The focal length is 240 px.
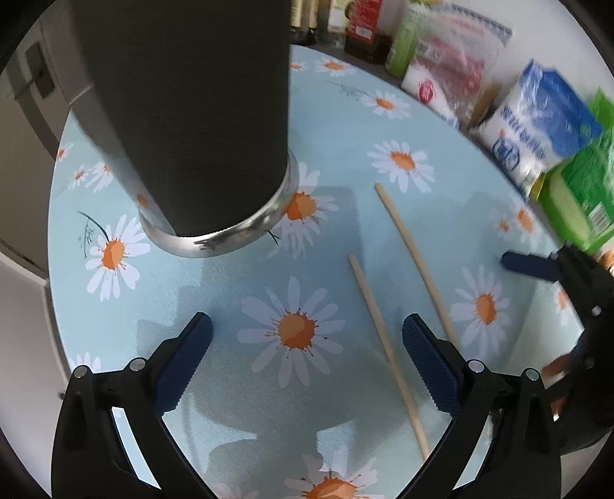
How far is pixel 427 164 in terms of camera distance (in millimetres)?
180

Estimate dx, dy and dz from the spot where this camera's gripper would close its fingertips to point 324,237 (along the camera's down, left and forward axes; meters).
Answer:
(-0.042, -0.011, 0.010)

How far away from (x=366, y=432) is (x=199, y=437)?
0.292 feet

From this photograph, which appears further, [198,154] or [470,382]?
[198,154]

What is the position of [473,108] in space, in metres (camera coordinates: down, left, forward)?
(-0.165, -0.196, 0.188)

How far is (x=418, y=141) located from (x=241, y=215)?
0.595 feet

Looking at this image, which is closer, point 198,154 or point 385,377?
point 198,154

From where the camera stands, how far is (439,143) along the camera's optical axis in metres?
0.197

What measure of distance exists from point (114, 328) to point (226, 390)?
81 millimetres

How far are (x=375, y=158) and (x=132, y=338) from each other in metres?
0.213

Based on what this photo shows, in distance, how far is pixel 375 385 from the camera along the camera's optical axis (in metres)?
0.107

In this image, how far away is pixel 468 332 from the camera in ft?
0.399

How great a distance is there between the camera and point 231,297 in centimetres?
12.1

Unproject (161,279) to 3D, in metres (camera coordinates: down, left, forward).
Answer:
(0.018, 0.086, 0.121)

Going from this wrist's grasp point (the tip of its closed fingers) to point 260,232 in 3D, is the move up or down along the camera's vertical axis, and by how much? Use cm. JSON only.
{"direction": "up", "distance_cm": 4.5}

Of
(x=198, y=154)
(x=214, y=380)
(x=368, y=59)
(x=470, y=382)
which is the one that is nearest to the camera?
(x=470, y=382)

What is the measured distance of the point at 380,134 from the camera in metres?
0.190

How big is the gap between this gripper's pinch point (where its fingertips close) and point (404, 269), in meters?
0.065

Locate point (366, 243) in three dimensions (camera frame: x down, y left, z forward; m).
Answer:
(-0.004, -0.037, 0.142)

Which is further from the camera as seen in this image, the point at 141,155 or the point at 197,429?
the point at 197,429

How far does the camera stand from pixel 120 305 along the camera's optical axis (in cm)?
11.1

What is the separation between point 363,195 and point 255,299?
9.8 cm

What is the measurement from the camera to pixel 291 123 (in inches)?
7.29

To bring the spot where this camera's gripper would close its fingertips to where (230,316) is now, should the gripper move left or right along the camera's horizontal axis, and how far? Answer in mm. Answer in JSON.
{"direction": "left", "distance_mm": 40}

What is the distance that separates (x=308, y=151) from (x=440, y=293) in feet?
0.455

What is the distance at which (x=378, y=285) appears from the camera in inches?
5.15

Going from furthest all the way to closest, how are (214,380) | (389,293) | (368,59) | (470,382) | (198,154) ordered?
(368,59)
(389,293)
(214,380)
(198,154)
(470,382)
